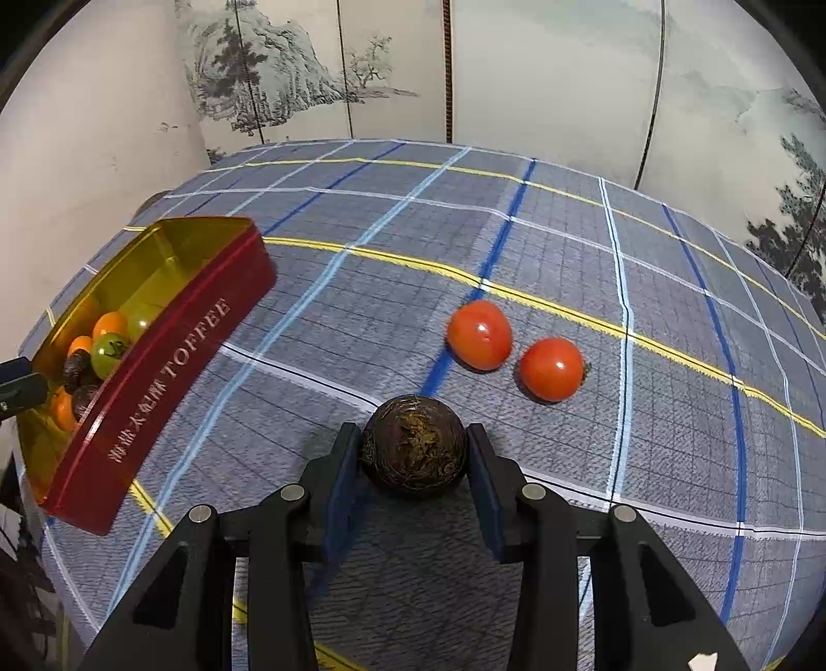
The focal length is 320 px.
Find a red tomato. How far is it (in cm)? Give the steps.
Position in the image: (480, 336)
Edges: (456, 310), (505, 359)
Apparent size = √((505 - 456)² + (359 - 310)²) = 69 px
Real size ≈ 3.3 cm
Depth = focal length · real size / apparent size = 320 · 3.3 / 69 = 15.3 cm
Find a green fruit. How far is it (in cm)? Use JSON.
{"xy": [142, 315], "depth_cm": 16.0}
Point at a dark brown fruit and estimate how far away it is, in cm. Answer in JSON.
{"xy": [414, 446], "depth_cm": 9.9}
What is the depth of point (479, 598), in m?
0.093
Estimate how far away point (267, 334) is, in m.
0.183
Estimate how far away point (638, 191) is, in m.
0.552
